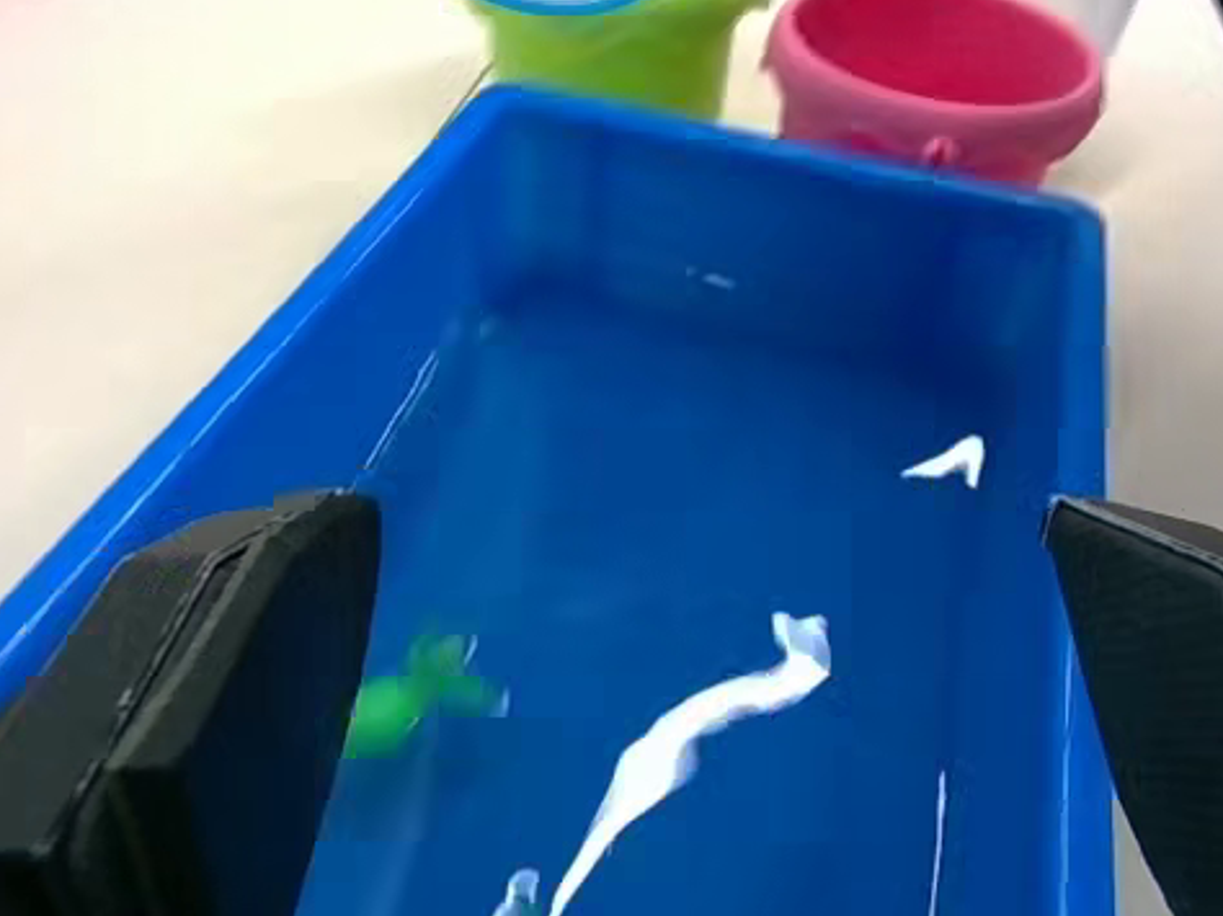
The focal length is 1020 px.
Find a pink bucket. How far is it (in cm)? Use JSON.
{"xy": [850, 45], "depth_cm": 35.5}
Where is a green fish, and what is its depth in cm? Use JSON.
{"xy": [437, 677], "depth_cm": 21.8}
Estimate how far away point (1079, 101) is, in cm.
29.8
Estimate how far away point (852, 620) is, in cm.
23.9
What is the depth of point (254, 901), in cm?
6.6
